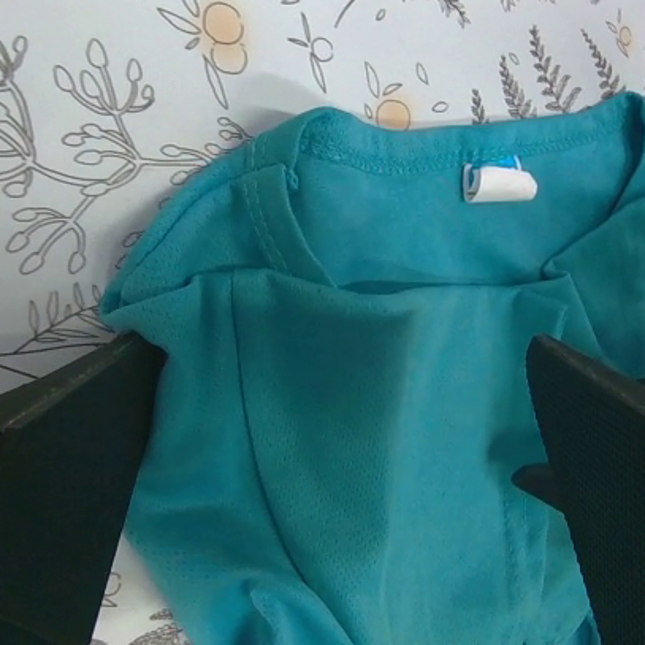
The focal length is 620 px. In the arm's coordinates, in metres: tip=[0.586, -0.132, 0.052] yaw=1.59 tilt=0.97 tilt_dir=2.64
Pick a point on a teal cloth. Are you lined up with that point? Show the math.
Teal cloth: at (346, 312)
Spot straight below the gripper: (311, 337)
Offset right in the picture: about 0.009 m
Offset up in the picture: about 0.006 m
Picture right, in the arm's axes = (cos(yaw), sin(yaw)) = (cos(1.59), sin(1.59)) = (-0.019, 1.000)
Picture up, in the arm's axes = (-sin(yaw), cos(yaw)) = (-1.000, -0.019)
Move = offset right * picture right + offset up * picture up = 0.009 * (-0.019, 1.000) + 0.006 * (-1.000, -0.019) = (-0.006, 0.009) m
Goal = tip + move = (0.586, -0.132) + (-0.006, 0.009) = (0.580, -0.123) m
Distance to move = sqrt((-0.006)^2 + 0.009^2) = 0.011 m
Lined up (within 0.02 m)? 0.011 < 0.02, so yes
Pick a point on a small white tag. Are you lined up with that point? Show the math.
Small white tag: at (496, 181)
Spot straight below the gripper: (311, 337)
Offset right in the picture: about 0.073 m
Offset up in the picture: about 0.044 m
Picture right, in the arm's axes = (cos(yaw), sin(yaw)) = (cos(1.59), sin(1.59)) = (-0.019, 1.000)
Picture up, in the arm's axes = (-sin(yaw), cos(yaw)) = (-1.000, -0.019)
Move = offset right * picture right + offset up * picture up = 0.073 * (-0.019, 1.000) + 0.044 * (-1.000, -0.019) = (-0.045, 0.072) m
Goal = tip + move = (0.586, -0.132) + (-0.045, 0.072) = (0.541, -0.060) m
Distance to move = sqrt((-0.045)^2 + 0.072^2) = 0.085 m
Lined up (within 0.02 m)? 0.085 >= 0.02, so no
